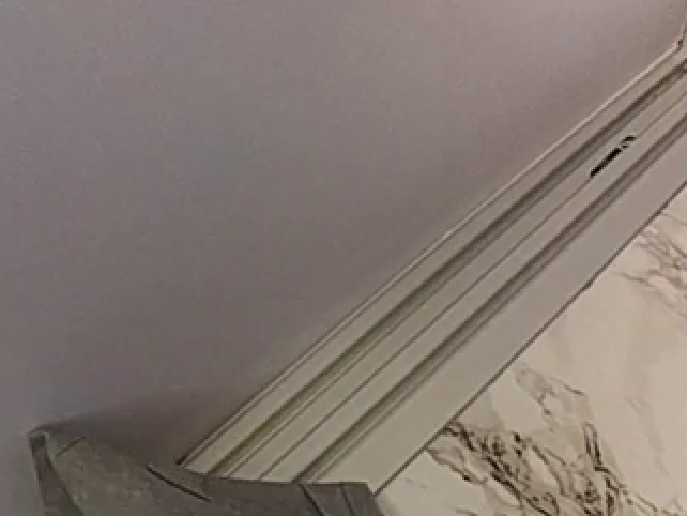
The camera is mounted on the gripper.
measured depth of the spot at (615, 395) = 28.1 centimetres
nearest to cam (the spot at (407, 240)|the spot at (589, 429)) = The spot at (589, 429)
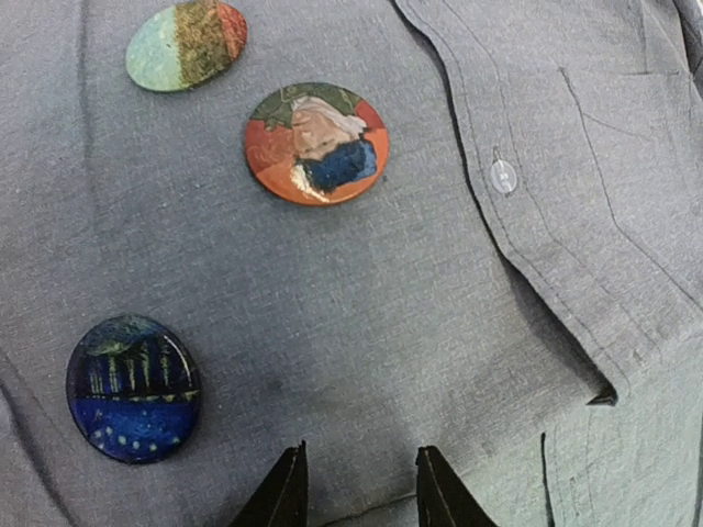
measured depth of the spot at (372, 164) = 10.8 centimetres
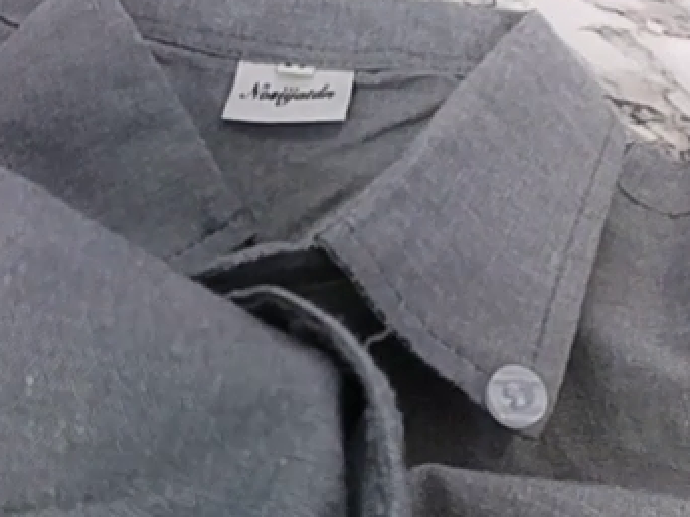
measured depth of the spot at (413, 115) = 17.0 centimetres
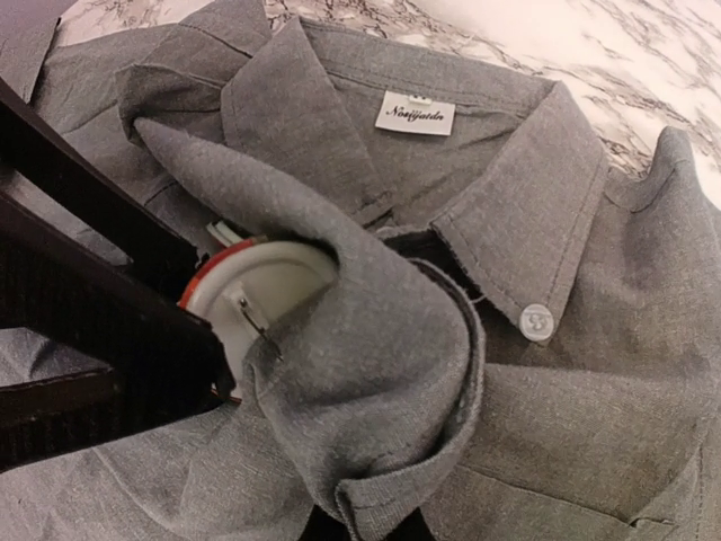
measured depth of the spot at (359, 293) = 6.9 centimetres
